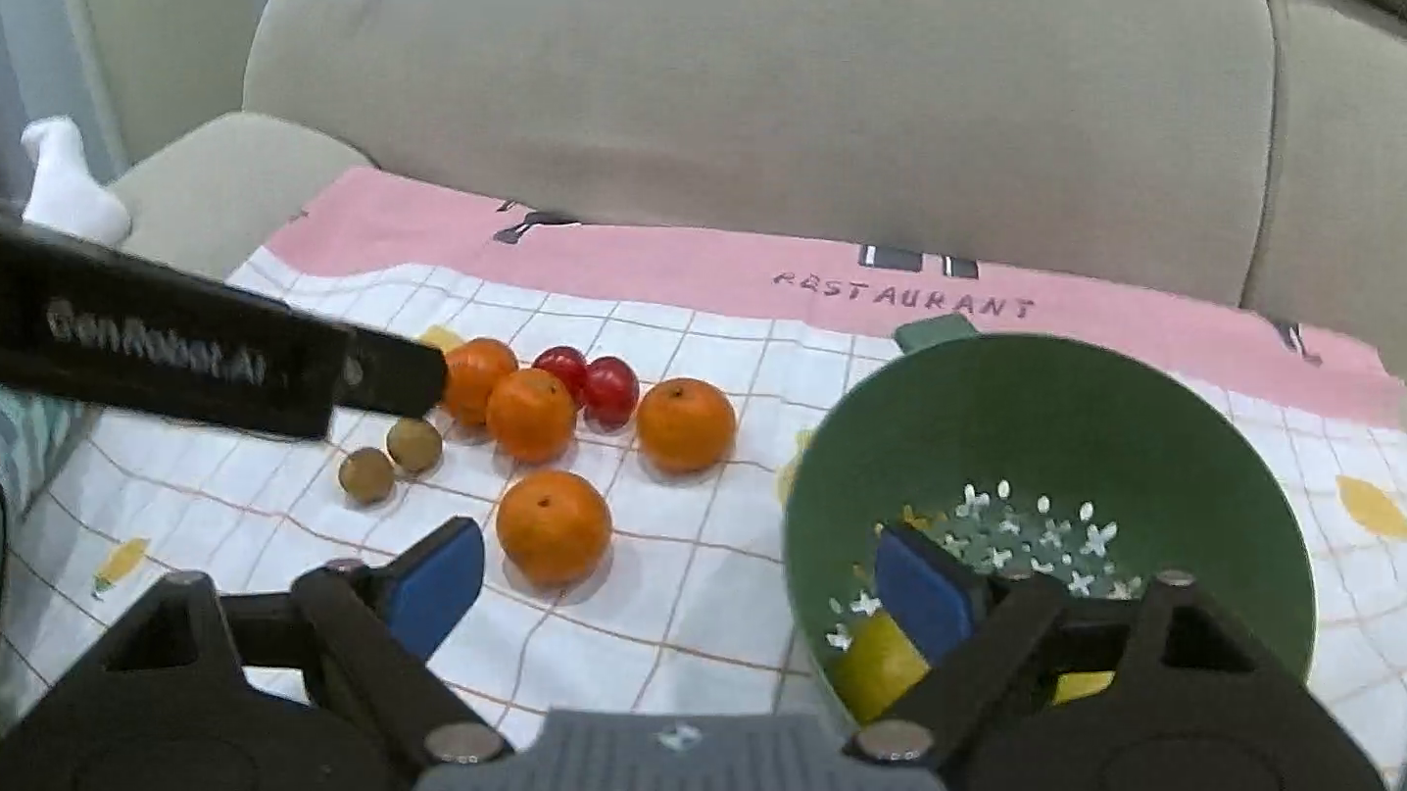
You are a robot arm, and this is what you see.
the orange located at column 554, row 520, width
Give it in centimetres. Digits only.
4.7
Can you tell how far the orange located at column 554, row 520 is from the camera? Give it in centimetres. Digits only.
28.4
